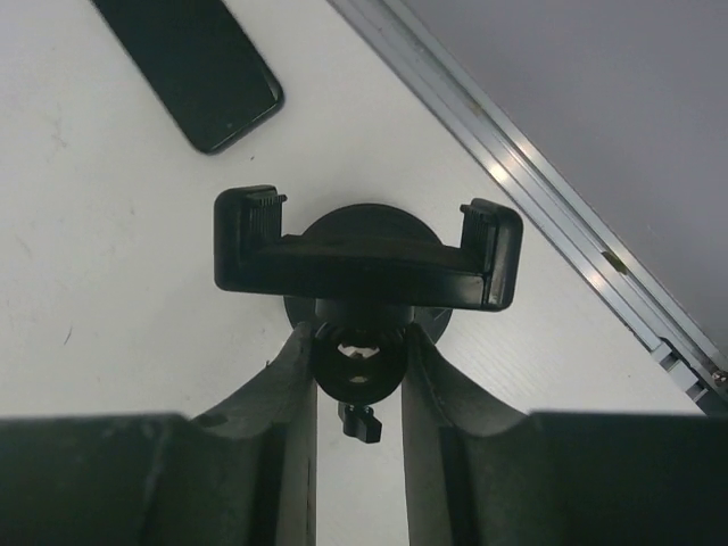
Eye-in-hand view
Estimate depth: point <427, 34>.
0.302 m
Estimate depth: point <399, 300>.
0.105 m
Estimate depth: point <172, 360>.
0.300 m
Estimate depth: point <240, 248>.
0.105 m
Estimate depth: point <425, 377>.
0.095 m
